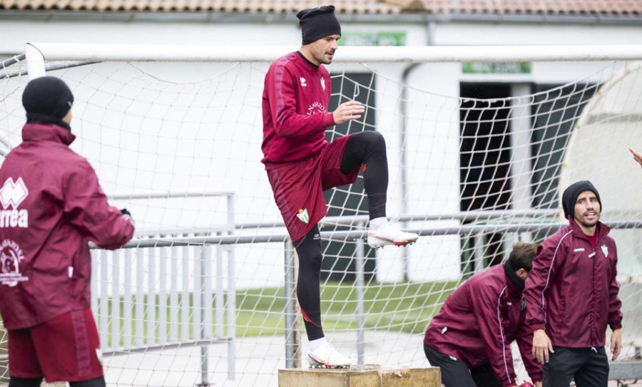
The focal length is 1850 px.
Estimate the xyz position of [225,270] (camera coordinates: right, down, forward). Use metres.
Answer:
(-0.83, 0.67, 16.03)

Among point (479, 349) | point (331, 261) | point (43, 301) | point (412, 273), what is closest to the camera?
point (43, 301)

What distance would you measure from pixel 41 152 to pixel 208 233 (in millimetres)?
7456

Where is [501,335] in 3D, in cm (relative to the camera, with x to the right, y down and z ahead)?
(114, 90, 1170)

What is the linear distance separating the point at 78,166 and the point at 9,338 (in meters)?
0.88

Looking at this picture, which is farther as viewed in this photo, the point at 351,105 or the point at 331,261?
the point at 331,261

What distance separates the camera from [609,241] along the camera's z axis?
464 inches

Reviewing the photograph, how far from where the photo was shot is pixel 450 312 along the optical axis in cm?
1229

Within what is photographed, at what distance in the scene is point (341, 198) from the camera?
2692 centimetres

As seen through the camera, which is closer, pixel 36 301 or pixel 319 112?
pixel 36 301

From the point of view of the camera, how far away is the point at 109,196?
48.6ft

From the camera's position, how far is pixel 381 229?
10.2 m

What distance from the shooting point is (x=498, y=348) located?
11633 mm

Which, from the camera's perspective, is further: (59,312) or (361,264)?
(361,264)

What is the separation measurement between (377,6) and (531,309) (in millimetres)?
19617

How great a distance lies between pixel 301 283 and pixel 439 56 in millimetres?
2979

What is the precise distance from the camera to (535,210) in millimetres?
16031

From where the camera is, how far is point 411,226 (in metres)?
21.8

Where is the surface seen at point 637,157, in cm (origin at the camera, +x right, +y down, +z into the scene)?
(205, -24, 1201)

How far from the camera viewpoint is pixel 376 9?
99.6ft

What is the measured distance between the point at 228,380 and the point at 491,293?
3.71m

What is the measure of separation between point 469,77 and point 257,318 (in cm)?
966

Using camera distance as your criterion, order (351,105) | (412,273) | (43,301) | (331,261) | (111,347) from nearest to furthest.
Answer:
(43,301), (351,105), (111,347), (412,273), (331,261)
